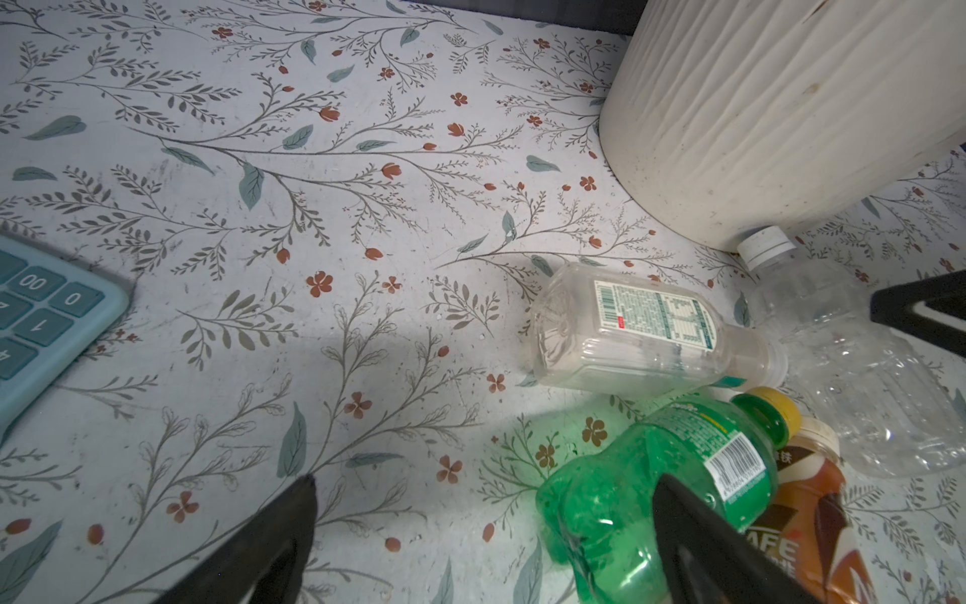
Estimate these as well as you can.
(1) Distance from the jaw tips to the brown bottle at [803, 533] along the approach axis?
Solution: 3.7 cm
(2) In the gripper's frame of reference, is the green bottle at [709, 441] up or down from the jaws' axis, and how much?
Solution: 4.1 cm down
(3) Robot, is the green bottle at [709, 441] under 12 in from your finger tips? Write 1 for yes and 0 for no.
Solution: 1
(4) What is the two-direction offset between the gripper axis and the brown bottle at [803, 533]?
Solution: 15.7 cm right, 8.0 cm down
